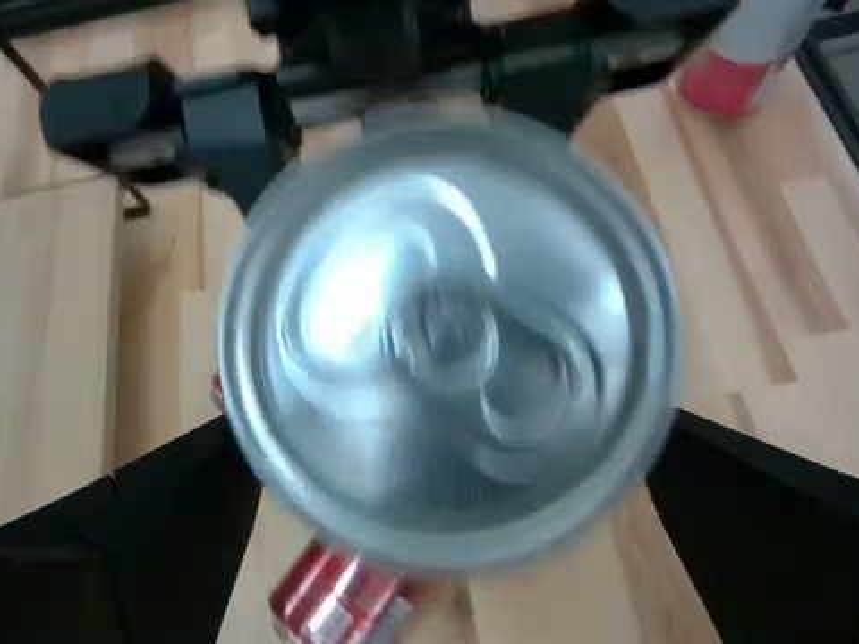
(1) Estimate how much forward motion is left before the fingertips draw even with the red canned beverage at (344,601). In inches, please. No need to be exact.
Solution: The red canned beverage at (344,601): 5 inches.
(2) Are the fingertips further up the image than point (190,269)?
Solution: No.
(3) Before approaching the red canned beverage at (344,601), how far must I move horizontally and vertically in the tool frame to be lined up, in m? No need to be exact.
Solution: You'd move 0.04 metres to the left and 0.16 metres down.
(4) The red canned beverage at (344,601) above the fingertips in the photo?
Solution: No.
